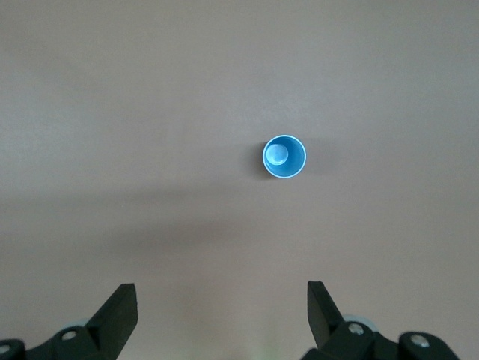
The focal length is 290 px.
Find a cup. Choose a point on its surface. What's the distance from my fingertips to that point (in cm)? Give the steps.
Where the fingertips would meet: at (222, 286), depth ≈ 16.4 cm
Cup: at (283, 153), depth ≈ 62.1 cm
Forward = object depth − fingertip depth = 62.1 − 16.4 = 45.7 cm
Right of the fingertips ≈ 10.0 cm
Down from the fingertips ≈ -11.9 cm
Total distance = √(forward² + right² + down²) = √(45.7² + 10.0² + (-11.9)²) = 48.3 cm
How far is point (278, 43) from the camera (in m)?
0.61
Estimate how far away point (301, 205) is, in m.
0.65
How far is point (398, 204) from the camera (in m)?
0.65
